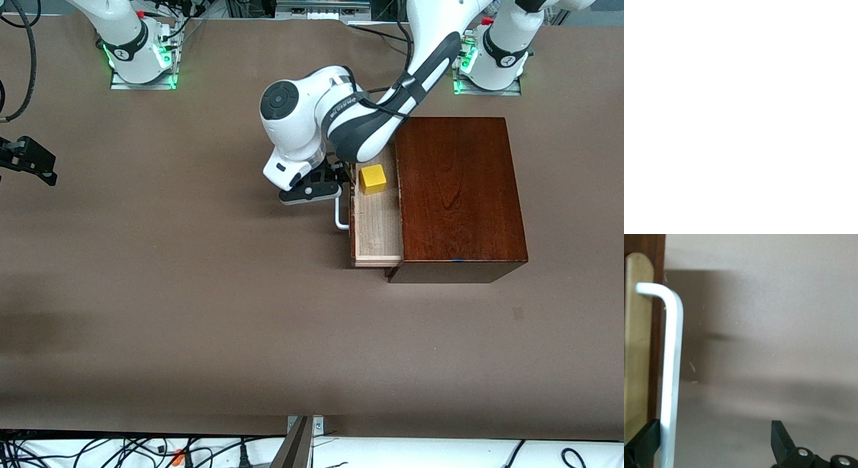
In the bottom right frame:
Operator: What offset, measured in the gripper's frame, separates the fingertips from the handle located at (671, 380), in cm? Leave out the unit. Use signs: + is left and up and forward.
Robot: [+3.1, +4.4, -2.2]
